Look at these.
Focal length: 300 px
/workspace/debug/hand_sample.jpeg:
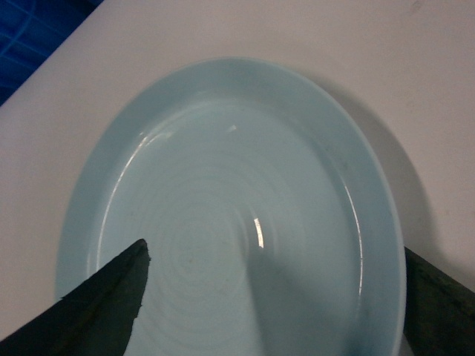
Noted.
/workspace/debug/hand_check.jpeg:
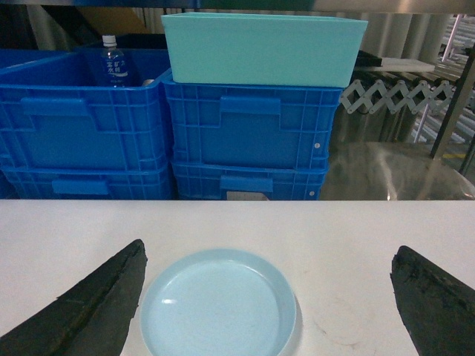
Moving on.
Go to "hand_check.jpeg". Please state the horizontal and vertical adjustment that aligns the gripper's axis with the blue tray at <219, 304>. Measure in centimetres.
4.2 cm left; 24.6 cm down.
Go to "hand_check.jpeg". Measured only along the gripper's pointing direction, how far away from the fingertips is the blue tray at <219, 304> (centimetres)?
16.8 cm.
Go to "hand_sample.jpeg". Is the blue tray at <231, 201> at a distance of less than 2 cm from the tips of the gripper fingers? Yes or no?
No.
